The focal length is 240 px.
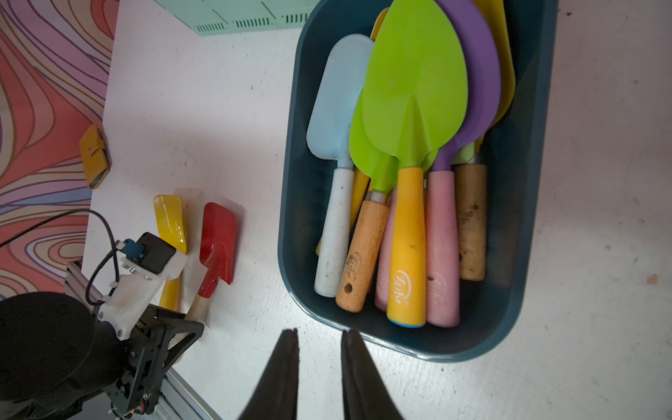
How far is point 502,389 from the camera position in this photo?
7.20 inches

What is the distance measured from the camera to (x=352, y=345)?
3.21 inches

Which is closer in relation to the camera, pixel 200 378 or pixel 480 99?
pixel 480 99

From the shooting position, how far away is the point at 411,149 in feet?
0.561

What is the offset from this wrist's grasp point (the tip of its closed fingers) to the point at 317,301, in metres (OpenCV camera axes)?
(-0.007, 0.019, 0.095)

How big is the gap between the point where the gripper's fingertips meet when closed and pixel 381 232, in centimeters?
10.4

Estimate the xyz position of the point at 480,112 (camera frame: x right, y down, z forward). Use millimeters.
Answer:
(102, -59, 153)

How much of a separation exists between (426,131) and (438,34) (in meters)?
0.057

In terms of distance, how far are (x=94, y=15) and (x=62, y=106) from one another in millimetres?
189

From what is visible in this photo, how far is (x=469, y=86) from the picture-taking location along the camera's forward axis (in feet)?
0.512

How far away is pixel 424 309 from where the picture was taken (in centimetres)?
16.0

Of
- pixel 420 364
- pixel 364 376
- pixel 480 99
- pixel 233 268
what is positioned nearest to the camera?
pixel 364 376

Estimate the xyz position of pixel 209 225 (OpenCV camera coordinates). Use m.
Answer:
(-0.156, 0.020, 0.317)

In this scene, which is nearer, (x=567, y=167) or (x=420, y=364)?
(x=567, y=167)

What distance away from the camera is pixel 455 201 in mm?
179

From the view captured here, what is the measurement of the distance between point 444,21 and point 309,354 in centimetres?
29.9

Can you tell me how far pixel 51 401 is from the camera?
0.180 meters

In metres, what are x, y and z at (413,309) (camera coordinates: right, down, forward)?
(0.059, 0.063, 0.157)

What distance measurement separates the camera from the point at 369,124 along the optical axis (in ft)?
0.611

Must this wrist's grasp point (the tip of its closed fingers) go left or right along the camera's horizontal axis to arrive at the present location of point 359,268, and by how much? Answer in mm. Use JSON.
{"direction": "right", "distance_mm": 26}

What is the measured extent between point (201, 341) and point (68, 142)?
1.679 feet

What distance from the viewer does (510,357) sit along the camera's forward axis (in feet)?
0.595

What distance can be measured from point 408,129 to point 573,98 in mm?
119

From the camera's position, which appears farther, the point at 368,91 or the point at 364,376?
the point at 368,91

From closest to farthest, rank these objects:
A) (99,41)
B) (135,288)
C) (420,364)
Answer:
(420,364), (135,288), (99,41)

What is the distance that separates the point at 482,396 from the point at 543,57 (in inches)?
8.90

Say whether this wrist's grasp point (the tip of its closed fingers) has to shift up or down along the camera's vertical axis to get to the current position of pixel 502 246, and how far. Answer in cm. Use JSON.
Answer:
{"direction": "up", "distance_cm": 2.8}
